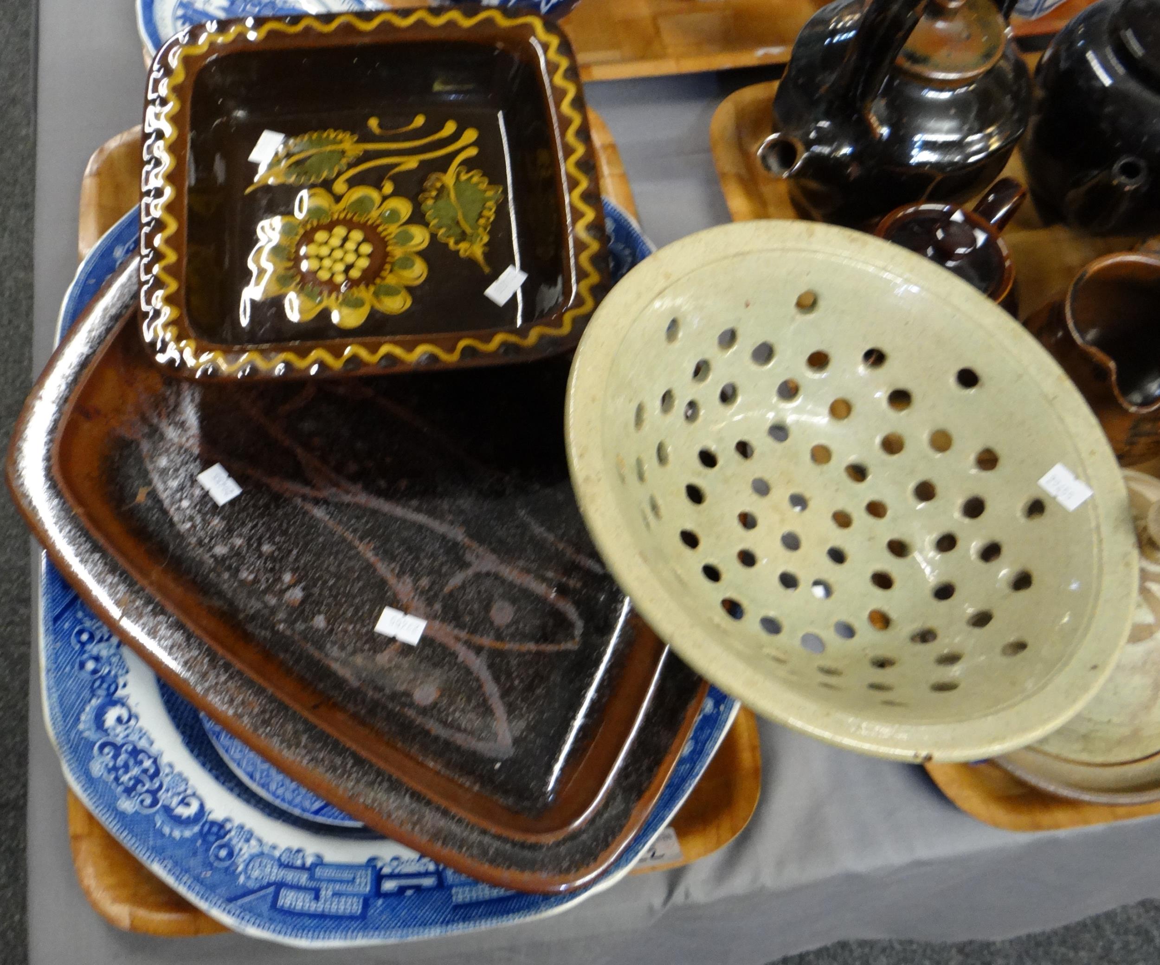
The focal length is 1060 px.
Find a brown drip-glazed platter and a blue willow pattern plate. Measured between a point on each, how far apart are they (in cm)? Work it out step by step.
Brown drip-glazed platter: pixel (368, 196), depth ≈ 58.6 cm
Blue willow pattern plate: pixel (255, 805), depth ≈ 46.5 cm
Difference in the image plane ≈ 30.0 cm
Depth difference = 58.6 - 46.5 = 12.1 cm
Distance = √(difference in the image plane² + depth difference²) = √(30.0² + 12.1²) = 32.3 cm
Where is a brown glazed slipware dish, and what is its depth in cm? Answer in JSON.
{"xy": [355, 543], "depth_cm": 51.9}
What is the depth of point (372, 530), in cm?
52.3
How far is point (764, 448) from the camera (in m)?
0.48
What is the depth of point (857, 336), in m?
0.46
